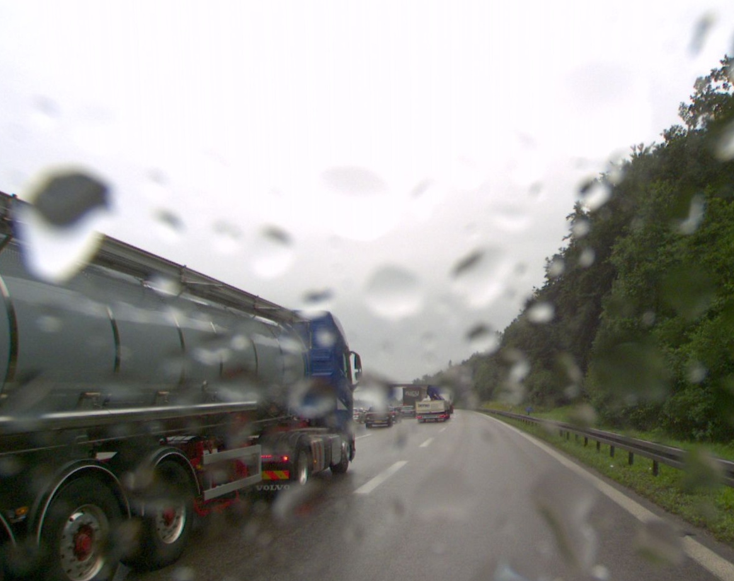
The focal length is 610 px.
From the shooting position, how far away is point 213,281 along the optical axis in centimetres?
829

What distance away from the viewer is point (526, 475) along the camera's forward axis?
12189mm

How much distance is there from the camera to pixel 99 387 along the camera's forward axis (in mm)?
5923

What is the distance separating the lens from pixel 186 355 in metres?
7.43

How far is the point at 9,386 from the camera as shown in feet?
16.3

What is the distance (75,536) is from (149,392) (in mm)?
2006

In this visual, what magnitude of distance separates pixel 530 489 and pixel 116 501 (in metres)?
7.01

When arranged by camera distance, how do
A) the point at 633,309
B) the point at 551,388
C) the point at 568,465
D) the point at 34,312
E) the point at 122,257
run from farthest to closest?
the point at 551,388 → the point at 633,309 → the point at 568,465 → the point at 122,257 → the point at 34,312

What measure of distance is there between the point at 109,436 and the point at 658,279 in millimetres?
30546

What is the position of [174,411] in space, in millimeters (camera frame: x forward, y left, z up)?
(6384, 1843, -1211)

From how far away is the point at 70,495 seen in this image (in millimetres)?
4896

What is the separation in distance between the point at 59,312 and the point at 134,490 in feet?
5.38

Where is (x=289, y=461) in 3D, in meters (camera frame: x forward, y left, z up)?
(9.91, 1.20, -2.72)

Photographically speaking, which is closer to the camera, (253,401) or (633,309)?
(253,401)

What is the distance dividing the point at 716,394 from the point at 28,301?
1979 centimetres

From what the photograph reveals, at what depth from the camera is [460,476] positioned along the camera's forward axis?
12346 millimetres

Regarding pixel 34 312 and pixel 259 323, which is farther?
pixel 259 323

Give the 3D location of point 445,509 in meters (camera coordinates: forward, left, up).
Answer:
(8.49, -1.14, -3.13)

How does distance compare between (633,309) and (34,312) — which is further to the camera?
(633,309)

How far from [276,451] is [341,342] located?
15.8ft

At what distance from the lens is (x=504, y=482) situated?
444 inches

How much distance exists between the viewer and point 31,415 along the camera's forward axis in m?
5.18

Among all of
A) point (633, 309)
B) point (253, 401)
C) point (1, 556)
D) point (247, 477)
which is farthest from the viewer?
point (633, 309)
